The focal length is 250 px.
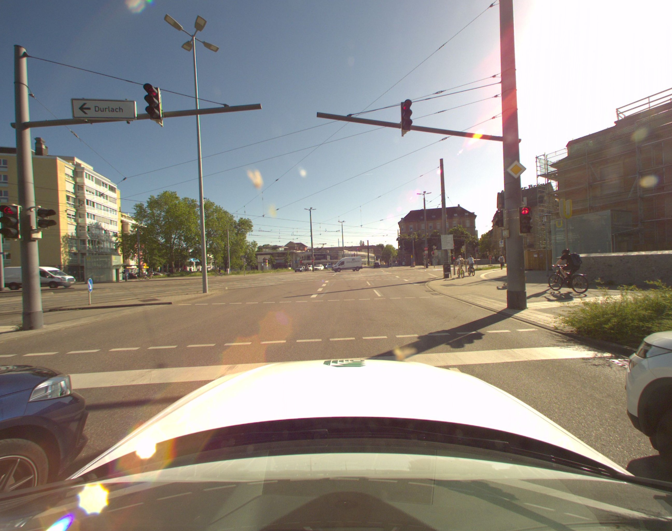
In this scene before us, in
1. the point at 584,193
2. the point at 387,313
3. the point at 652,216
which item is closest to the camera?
the point at 387,313

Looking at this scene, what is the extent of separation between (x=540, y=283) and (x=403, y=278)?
36.1 feet

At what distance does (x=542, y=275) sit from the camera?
1754cm

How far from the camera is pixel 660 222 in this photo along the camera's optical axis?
20710mm

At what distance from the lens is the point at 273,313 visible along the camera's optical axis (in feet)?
26.9

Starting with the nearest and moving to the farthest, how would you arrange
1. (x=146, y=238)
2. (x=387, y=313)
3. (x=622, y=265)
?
(x=387, y=313) < (x=622, y=265) < (x=146, y=238)

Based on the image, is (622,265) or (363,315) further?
(622,265)

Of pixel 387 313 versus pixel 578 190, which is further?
pixel 578 190

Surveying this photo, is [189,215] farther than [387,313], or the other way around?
[189,215]

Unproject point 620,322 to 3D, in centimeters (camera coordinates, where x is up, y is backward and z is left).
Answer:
(-107, -461, -514)

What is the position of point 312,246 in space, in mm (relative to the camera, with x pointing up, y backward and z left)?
(3859, -55339, 6313)

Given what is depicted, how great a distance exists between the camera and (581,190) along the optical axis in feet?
81.7

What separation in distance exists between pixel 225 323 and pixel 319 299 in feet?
16.6

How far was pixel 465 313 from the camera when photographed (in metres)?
7.57

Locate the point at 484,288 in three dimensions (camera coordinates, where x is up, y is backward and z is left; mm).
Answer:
(-1256, -13099, -7482)

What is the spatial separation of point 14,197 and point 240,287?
58.0 meters

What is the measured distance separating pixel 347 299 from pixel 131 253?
5983 centimetres

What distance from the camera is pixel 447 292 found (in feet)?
41.6

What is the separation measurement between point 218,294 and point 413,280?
14.3 meters

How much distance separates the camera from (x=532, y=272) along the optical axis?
21309 millimetres

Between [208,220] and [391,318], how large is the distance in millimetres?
66297

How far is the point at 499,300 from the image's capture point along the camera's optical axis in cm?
957

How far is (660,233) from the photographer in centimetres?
2074
